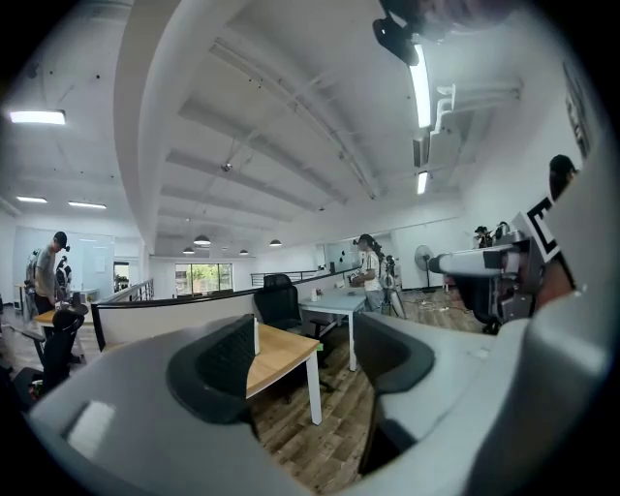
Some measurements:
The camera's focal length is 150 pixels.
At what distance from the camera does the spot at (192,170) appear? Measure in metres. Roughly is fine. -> 2.9
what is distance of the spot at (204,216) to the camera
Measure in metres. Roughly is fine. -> 5.2
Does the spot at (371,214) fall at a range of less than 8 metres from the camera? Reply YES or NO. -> YES
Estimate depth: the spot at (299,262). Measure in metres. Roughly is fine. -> 6.8
